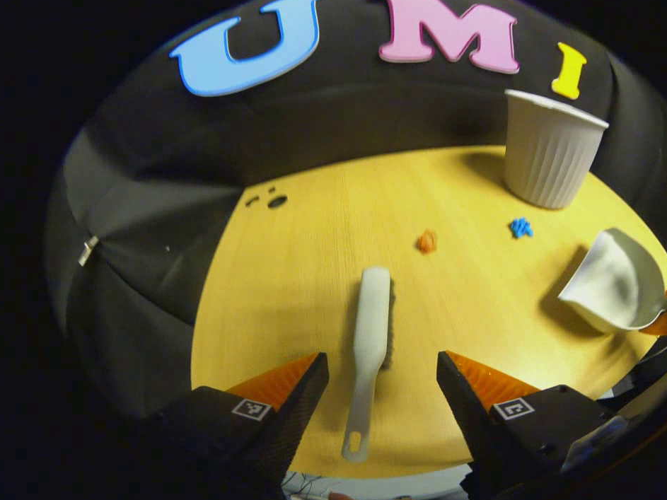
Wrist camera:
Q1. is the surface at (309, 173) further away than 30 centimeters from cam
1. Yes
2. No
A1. 1.

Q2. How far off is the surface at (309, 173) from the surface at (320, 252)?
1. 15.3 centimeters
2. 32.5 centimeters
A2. 2.

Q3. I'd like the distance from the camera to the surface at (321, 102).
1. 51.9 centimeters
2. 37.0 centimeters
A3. 2.

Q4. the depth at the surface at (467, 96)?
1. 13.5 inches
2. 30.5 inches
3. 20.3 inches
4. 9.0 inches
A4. 1.

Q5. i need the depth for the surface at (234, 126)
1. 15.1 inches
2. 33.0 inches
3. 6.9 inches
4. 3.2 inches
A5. 1.

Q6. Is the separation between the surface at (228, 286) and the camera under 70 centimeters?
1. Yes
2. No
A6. 1.

